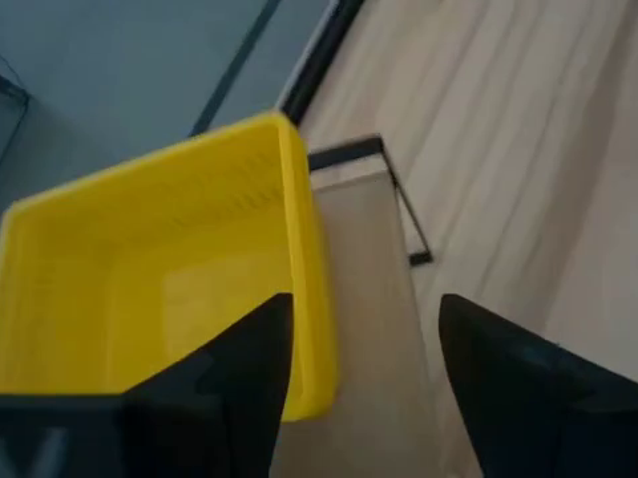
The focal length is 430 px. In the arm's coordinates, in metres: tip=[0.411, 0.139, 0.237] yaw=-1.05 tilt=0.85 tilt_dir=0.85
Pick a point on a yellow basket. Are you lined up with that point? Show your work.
Yellow basket: at (148, 251)
Where the gripper would land if it went straight down: (430, 369)
Error right in the image: about -0.159 m
Error up in the image: about 0.076 m
Image right, in the arm's axes = (cos(yaw), sin(yaw)) = (cos(-1.05), sin(-1.05)) = (0.498, -0.867)
Image up, in the arm's axes = (-sin(yaw), cos(yaw)) = (0.867, 0.498)
Move = error right * image right + error up * image up = -0.159 * (0.498, -0.867) + 0.076 * (0.867, 0.498) = (-0.013, 0.176) m
Goal = tip + move = (0.411, 0.139) + (-0.013, 0.176) = (0.398, 0.315) m
Distance to move = sqrt((-0.013)^2 + 0.176^2) = 0.176 m
Lined up (within 0.02 m)? 0.176 >= 0.02, so no
